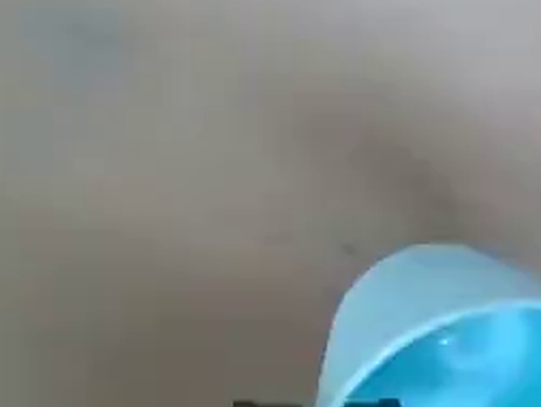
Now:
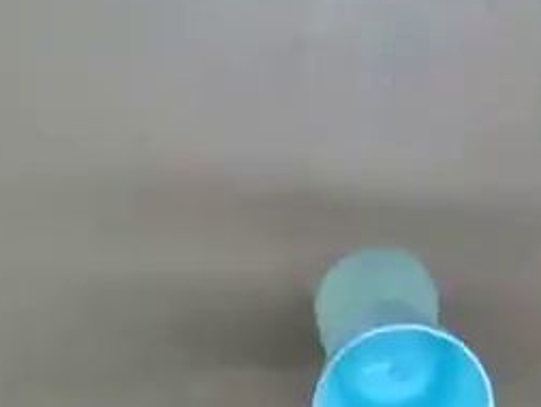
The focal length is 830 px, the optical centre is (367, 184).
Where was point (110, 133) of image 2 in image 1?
out of view
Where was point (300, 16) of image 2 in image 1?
out of view
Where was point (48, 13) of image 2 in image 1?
out of view
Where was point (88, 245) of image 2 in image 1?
out of view
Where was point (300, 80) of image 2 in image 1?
out of view
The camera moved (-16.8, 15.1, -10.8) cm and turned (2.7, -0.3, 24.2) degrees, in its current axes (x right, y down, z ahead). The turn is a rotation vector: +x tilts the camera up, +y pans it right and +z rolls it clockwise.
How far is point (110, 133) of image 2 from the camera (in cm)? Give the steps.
Match in image 1: out of view, so can't triangulate
Depth by eye ≈ 48.9 cm
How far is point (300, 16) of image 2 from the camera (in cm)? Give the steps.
Match in image 1: out of view, so can't triangulate
Depth by eye ≈ 48.2 cm
